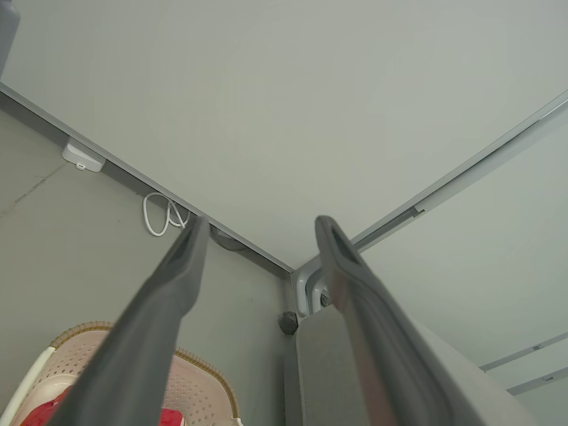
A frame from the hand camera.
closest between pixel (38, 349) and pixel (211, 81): pixel (38, 349)
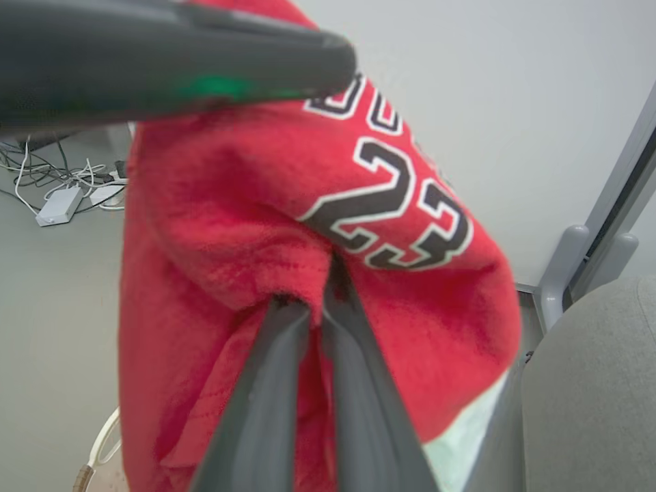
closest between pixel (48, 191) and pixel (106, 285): pixel (106, 285)
